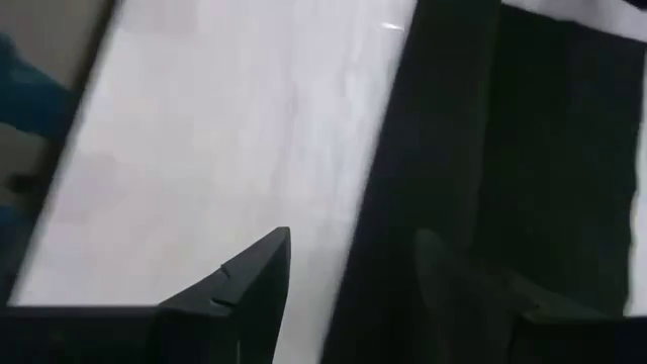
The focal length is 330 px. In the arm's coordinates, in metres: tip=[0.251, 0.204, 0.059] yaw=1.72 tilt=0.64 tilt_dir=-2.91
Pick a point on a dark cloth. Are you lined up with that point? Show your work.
Dark cloth: at (546, 152)
Going straight down, the gripper lands at: (351, 254)
Gap right in the picture ≈ 0.114 m
Gap up in the picture ≈ 0.057 m
Picture right, in the arm's axes = (cos(yaw), sin(yaw)) = (cos(1.72), sin(1.72)) = (-0.149, 0.989)
Picture up, in the arm's axes = (-sin(yaw), cos(yaw)) = (-0.989, -0.149)
Move = gap right * picture right + gap up * picture up = 0.114 * (-0.149, 0.989) + 0.057 * (-0.989, -0.149) = (-0.073, 0.104) m
New position = tip + move = (0.251, 0.204) + (-0.073, 0.104) = (0.178, 0.308) m
Distance to move = sqrt((-0.073)^2 + 0.104^2) = 0.127 m
Lined up (within 0.02 m)? 0.127 >= 0.02, so no
